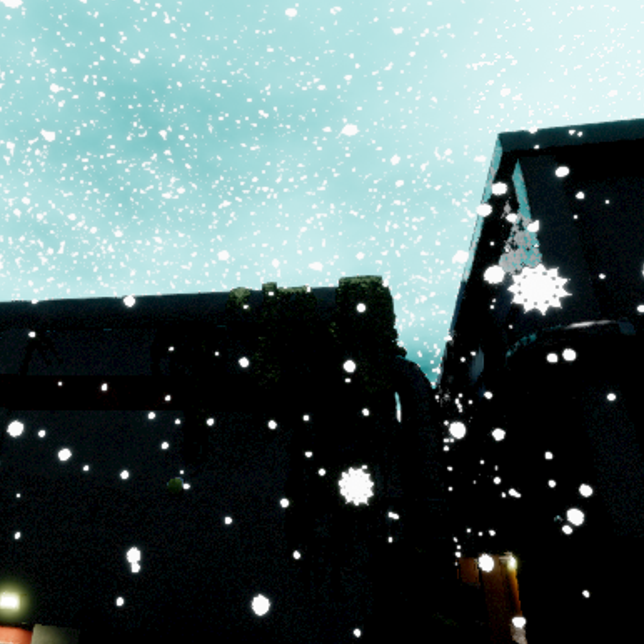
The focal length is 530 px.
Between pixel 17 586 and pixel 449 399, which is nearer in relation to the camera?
pixel 17 586

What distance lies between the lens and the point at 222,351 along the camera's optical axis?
15159mm

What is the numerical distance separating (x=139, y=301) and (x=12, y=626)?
8632 mm

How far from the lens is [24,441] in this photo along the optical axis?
1477 cm

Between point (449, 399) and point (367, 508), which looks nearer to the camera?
point (367, 508)

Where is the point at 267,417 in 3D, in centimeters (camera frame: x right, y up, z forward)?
(-146, -236, 1403)

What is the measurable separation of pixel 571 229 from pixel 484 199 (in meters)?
4.30

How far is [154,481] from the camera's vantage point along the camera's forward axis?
14069 millimetres

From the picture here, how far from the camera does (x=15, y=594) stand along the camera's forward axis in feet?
43.4

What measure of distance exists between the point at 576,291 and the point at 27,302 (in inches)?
631

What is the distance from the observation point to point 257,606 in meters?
5.78

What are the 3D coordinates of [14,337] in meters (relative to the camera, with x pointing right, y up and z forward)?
(-9.69, -0.50, 15.82)

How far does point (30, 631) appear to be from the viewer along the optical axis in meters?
13.1

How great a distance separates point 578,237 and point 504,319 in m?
7.48

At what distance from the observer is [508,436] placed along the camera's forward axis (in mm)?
23424

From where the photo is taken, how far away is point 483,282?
24.3m

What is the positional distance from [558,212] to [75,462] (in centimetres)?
1498

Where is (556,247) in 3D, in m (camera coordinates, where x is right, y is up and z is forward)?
(6.18, 2.12, 15.28)

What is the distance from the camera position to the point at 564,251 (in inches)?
599

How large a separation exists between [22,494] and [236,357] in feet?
22.4
